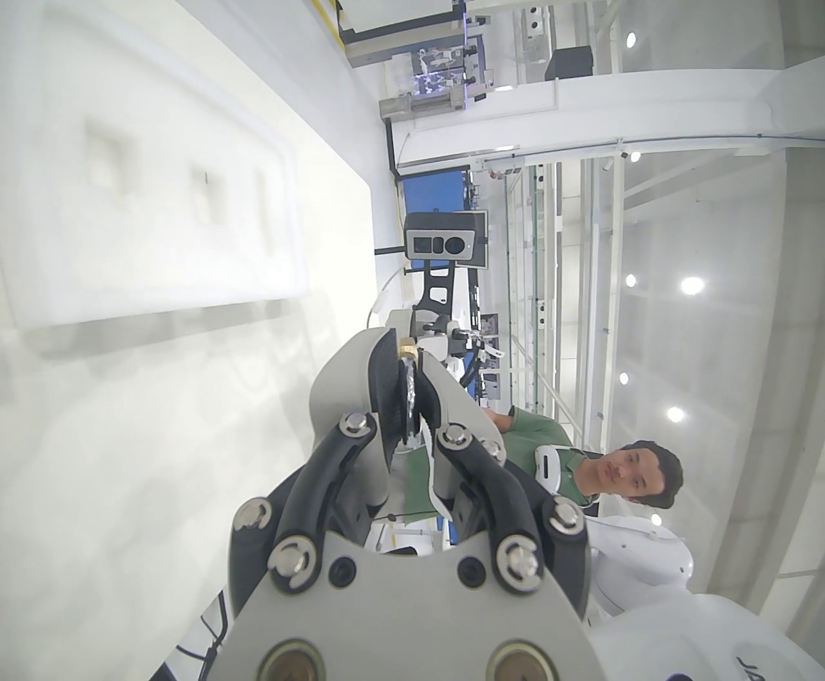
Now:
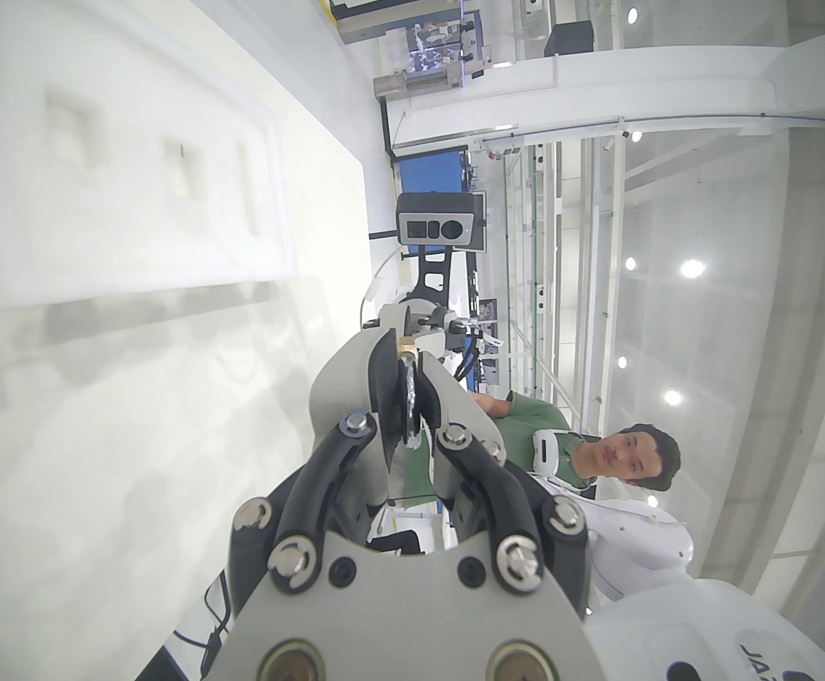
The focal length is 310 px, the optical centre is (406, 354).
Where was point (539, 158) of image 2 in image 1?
[539, 178]
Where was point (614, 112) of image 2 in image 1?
[613, 134]
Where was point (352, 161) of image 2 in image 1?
[359, 182]
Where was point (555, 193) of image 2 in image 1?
[555, 211]
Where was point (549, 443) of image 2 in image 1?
[551, 459]
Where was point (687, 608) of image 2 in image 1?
[686, 622]
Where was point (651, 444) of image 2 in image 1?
[654, 461]
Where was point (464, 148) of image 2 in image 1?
[466, 168]
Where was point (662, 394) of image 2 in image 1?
[665, 411]
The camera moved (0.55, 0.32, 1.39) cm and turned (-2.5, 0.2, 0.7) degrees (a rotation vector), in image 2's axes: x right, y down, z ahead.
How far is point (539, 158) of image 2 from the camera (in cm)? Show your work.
In image 1: (539, 178)
Lens distortion: small
Without the rotation = (539, 178) rotated by (2.5, -0.2, -0.7) degrees = (539, 158)
Shift in x = 539 - 539 = 0 px, too small to triangulate
Depth by eye ≈ 412.0 cm
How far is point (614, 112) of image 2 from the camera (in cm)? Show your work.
In image 1: (613, 134)
Lens distortion: too large to triangulate
Depth by eye ≈ 266.1 cm
